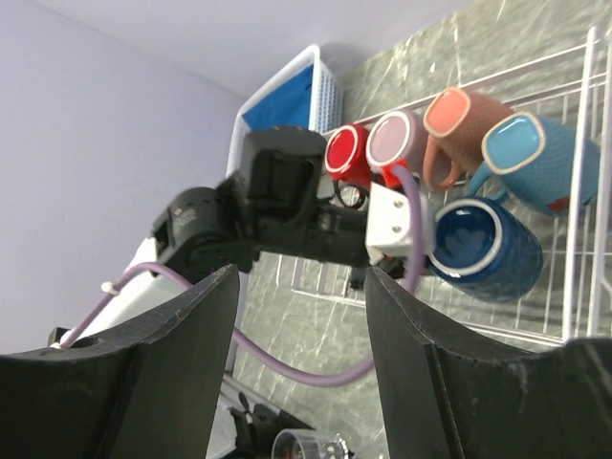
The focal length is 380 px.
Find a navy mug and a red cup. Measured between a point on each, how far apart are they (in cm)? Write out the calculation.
Navy mug: at (488, 255), depth ≈ 31.2 cm
Red cup: at (347, 164), depth ≈ 51.9 cm
Difference in the image plane ≈ 14.7 cm
Depth difference = 51.9 - 31.2 = 20.7 cm
Distance = √(difference in the image plane² + depth difference²) = √(14.7² + 20.7²) = 25.4 cm
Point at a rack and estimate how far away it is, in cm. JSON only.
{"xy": [521, 322], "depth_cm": 41.9}
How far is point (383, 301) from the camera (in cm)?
10.9
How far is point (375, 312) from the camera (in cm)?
12.6
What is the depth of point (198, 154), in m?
0.942
